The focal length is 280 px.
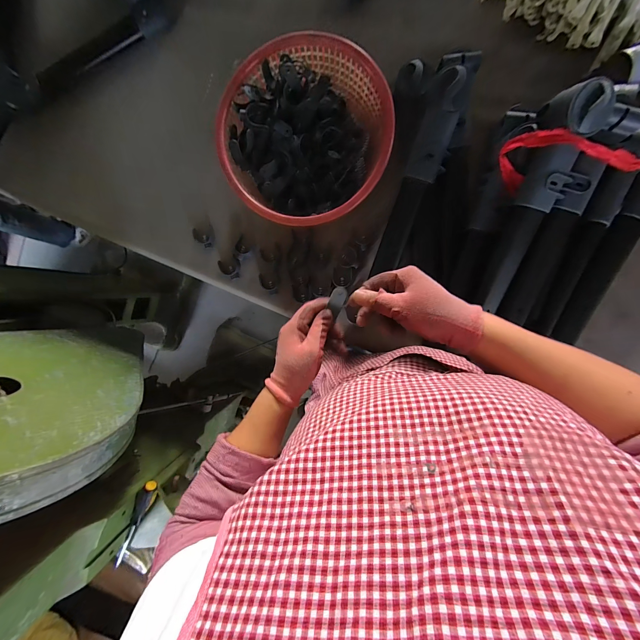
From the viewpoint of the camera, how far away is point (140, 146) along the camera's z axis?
61.1 centimetres

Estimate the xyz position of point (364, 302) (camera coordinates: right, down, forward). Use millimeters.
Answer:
(53, -21, 334)

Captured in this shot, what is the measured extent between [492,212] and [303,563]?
521 mm

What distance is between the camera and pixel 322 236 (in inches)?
22.39

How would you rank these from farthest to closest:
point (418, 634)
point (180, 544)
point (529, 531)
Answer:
point (180, 544) > point (529, 531) > point (418, 634)

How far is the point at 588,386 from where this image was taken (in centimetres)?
24.7

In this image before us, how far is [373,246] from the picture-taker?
21.66 inches

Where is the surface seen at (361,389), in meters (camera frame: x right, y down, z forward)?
(0.039, 0.065, 0.259)

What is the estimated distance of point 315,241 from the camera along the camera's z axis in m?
0.570

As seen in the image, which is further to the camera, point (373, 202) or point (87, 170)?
point (87, 170)

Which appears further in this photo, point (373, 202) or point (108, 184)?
point (108, 184)

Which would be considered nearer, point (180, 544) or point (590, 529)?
point (590, 529)

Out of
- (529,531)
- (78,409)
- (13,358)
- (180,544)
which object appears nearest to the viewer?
(529,531)

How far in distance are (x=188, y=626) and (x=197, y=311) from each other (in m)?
1.388

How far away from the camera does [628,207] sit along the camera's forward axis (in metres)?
0.464

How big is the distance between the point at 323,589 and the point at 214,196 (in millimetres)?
652

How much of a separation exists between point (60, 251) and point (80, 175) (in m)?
1.322

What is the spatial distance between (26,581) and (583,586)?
672mm

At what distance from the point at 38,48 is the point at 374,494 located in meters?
1.050

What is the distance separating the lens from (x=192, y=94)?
58.5 centimetres

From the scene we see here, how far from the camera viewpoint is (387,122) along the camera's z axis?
46.5 centimetres

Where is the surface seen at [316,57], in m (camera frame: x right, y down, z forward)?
(-0.006, -0.459, 0.487)

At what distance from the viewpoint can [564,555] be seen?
131 millimetres
